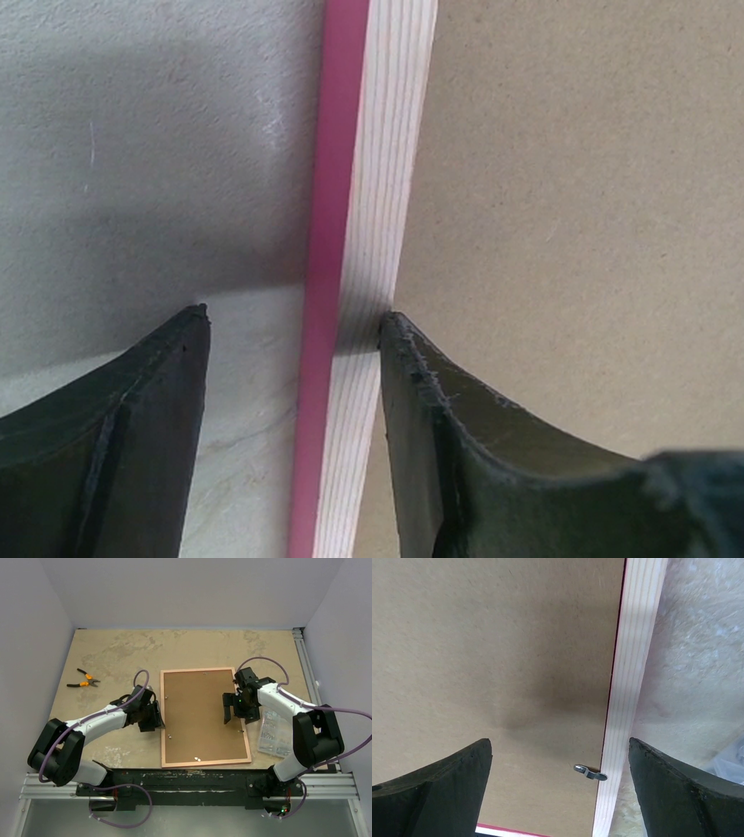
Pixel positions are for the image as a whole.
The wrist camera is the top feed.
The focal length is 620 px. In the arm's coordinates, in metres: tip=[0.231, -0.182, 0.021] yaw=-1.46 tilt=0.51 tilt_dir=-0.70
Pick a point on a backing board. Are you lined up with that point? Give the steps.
Backing board: pixel (686, 157)
Where the gripper would land: (280, 297)
Gap right in the image ≈ 0.133 m
Gap up in the image ≈ 0.019 m
Image right, in the arm's axes = (cos(yaw), sin(yaw)) = (cos(-1.46), sin(-1.46)) = (0.111, -0.994)
Image up, in the arm's axes = (-sin(yaw), cos(yaw)) = (0.994, 0.111)
Move = gap right × image right + gap up × image up = 0.133 × (0.111, -0.994) + 0.019 × (0.994, 0.111) = (0.034, -0.130) m
New position = tip + move = (0.231, -0.182) + (0.034, -0.130) = (0.265, -0.312) m
Distance to move = √(0.034² + (-0.130)²) = 0.134 m
Lined up (within 0.02 m)? 0.134 ≥ 0.02, so no
